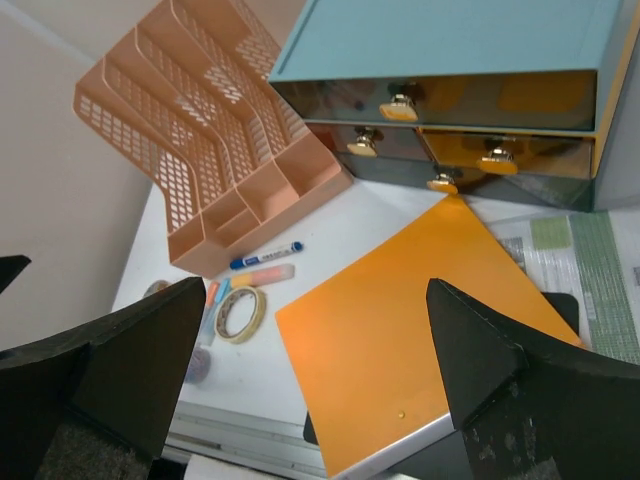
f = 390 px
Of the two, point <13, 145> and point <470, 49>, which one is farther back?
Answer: point <13, 145>
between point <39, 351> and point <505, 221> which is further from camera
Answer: point <505, 221>
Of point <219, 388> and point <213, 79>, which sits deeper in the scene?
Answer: point <213, 79>
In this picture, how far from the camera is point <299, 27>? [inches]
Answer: 18.0 inches
